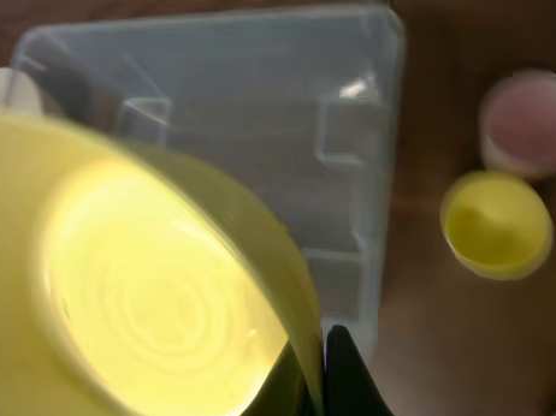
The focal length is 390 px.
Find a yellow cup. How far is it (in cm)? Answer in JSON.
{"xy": [495, 217], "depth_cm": 32.6}
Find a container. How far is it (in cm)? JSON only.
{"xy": [254, 90], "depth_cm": 44.4}
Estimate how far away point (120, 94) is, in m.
0.493
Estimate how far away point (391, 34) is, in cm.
29.2
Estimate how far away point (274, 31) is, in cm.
33.8
